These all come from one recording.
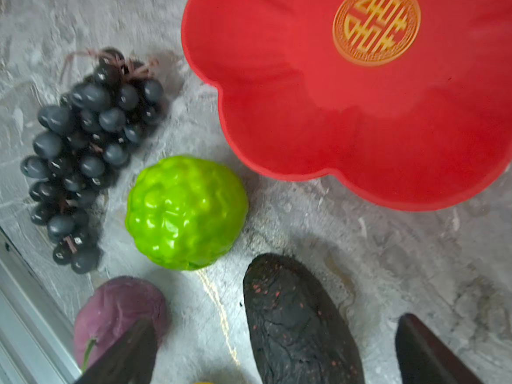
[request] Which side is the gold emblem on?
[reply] right
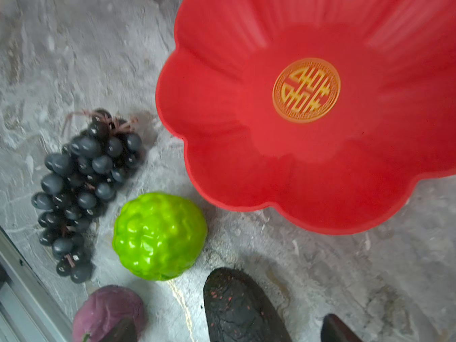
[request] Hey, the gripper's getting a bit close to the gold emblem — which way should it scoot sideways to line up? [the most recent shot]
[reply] right
